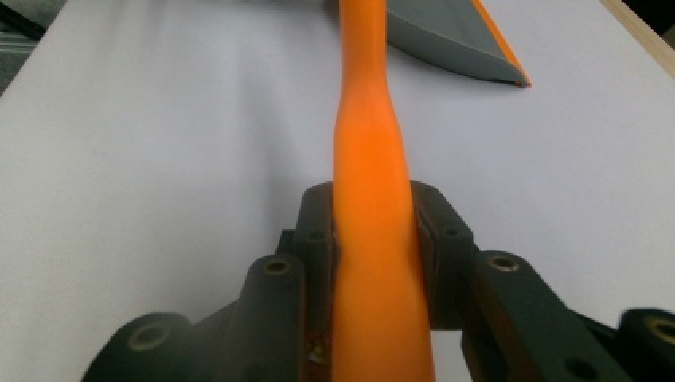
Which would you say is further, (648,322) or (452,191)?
(452,191)

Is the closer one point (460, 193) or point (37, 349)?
point (37, 349)

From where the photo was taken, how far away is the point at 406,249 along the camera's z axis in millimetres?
82

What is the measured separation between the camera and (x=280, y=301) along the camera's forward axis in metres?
0.060

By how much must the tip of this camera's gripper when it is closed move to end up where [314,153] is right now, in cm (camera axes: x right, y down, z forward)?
(-2.1, -2.7, 7.8)

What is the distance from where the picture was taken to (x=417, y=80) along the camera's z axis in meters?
0.247

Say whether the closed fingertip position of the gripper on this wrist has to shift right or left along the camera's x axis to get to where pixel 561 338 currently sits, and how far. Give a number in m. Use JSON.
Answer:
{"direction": "right", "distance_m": 0.024}

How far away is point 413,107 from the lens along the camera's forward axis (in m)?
0.229

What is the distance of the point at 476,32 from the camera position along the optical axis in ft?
0.953

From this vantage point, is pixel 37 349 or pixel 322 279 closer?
pixel 322 279

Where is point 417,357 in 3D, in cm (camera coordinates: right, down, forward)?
(1.6, 3.3, 6.9)

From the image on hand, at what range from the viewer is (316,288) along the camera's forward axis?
76mm

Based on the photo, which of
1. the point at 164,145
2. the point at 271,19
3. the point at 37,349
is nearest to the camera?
the point at 37,349

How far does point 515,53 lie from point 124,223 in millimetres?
312

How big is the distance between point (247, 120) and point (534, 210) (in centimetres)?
17.1

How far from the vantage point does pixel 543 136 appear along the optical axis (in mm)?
236

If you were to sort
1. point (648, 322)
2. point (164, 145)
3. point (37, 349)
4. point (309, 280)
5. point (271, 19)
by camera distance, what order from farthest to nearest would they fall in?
point (271, 19)
point (164, 145)
point (37, 349)
point (309, 280)
point (648, 322)

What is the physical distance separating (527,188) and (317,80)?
0.481ft

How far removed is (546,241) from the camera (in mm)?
185

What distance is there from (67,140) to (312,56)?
0.501ft

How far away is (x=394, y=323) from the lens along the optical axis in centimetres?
7.2

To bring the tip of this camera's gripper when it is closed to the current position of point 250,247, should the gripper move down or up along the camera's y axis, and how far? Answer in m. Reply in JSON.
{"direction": "down", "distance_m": 0.019}

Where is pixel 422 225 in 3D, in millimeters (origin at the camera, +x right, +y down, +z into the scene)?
(21, 8, 84)

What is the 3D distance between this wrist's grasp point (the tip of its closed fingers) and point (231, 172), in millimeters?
89

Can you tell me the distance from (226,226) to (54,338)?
0.232 feet

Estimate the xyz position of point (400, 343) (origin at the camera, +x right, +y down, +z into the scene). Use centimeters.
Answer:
(1.3, 3.1, 7.0)
